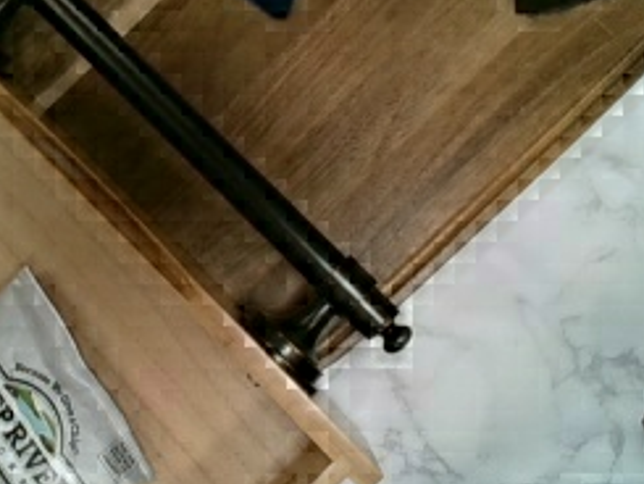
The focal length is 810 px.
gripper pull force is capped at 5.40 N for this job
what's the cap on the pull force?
the pull force is capped at 5.40 N.
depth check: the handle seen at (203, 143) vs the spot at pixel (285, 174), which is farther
The spot at pixel (285, 174)
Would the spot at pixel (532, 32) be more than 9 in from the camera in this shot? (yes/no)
Yes
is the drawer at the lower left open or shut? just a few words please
it's open
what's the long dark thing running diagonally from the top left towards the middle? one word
handle
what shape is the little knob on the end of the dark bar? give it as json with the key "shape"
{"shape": "round"}
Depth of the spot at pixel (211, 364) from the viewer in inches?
17.5 in
